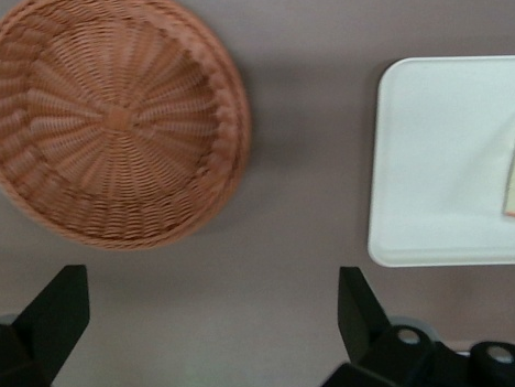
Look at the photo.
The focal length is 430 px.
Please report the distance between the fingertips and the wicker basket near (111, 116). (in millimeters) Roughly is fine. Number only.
363

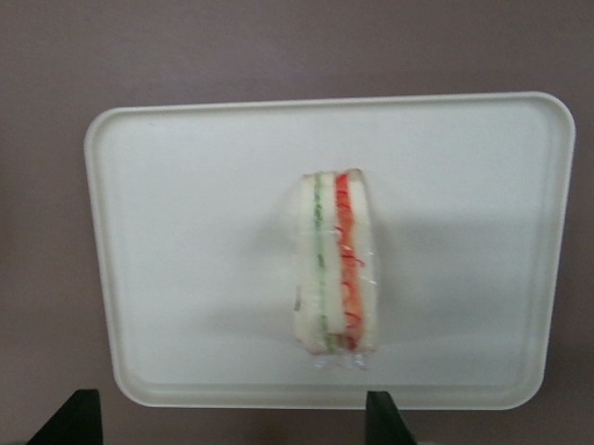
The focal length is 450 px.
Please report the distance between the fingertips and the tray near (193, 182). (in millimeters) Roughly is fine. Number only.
242

